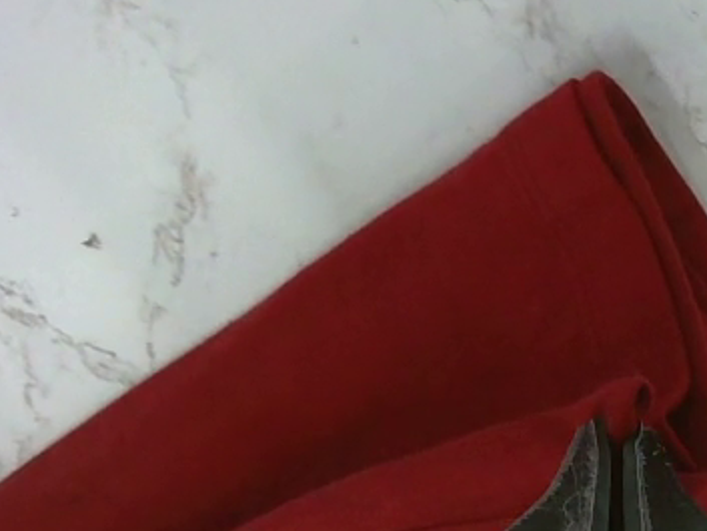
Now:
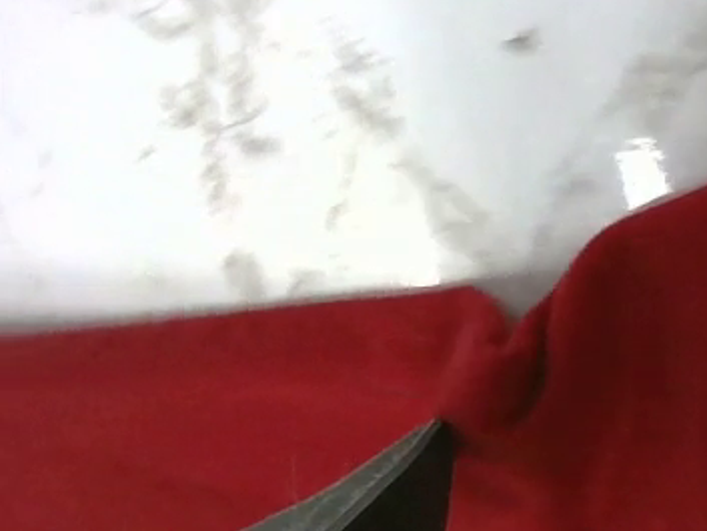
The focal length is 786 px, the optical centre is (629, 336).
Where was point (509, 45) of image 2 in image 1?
[86, 247]
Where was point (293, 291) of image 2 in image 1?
[19, 455]
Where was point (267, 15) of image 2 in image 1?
out of view
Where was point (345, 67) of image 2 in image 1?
[2, 295]
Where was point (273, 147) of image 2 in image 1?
out of view
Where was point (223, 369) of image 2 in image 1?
out of view
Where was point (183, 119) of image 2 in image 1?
out of view
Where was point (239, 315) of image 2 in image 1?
out of view
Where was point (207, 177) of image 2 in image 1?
out of view
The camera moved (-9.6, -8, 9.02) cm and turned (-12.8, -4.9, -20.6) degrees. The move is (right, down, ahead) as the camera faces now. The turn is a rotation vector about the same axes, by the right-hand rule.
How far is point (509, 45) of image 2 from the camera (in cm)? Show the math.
Match in image 1: (86, 247)
Lens distortion: too large to triangulate
Depth by eye ≈ 14.4 cm
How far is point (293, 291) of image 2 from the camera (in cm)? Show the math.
Match in image 1: (19, 455)
Lens distortion: too large to triangulate
Depth by eye ≈ 18.6 cm
